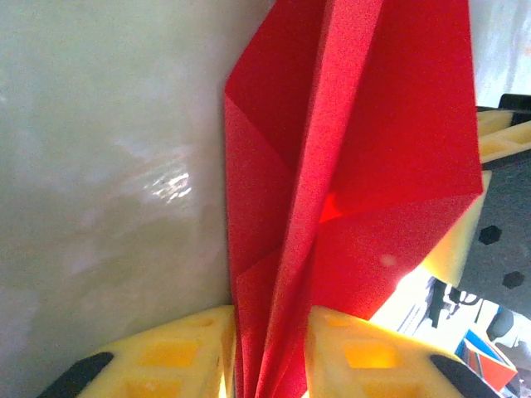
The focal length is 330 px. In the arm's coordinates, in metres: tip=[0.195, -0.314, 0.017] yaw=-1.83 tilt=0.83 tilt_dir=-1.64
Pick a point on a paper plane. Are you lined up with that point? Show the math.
Paper plane: pixel (365, 166)
Spot straight below the gripper: (269, 300)
Error right in the picture ≈ 0.020 m
Error up in the picture ≈ 0.039 m
Picture right, in the arm's axes = (cos(yaw), sin(yaw)) = (cos(-1.83), sin(-1.83)) = (-0.256, -0.967)
Picture up, in the arm's axes = (-sin(yaw), cos(yaw)) = (0.967, -0.256)
Move = error right * picture right + error up * picture up = 0.020 * (-0.256, -0.967) + 0.039 * (0.967, -0.256) = (0.033, -0.029) m
Goal = tip + move = (0.195, -0.314) + (0.033, -0.029) = (0.228, -0.343) m
Distance to move = sqrt(0.033^2 + (-0.029)^2) = 0.044 m
Lined up (within 0.02 m)? 0.044 >= 0.02, so no
